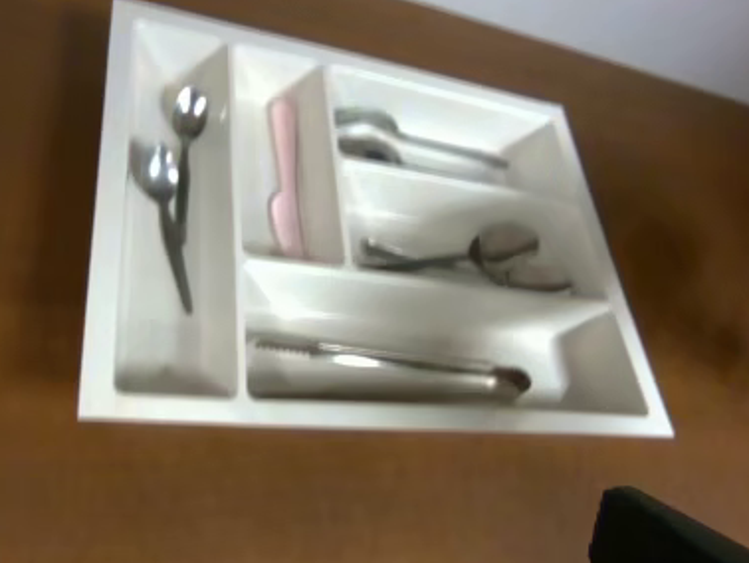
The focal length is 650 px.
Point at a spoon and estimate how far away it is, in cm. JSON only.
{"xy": [157, 175], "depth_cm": 46.4}
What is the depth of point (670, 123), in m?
0.799
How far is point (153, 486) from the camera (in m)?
0.389
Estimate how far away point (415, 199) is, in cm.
54.1
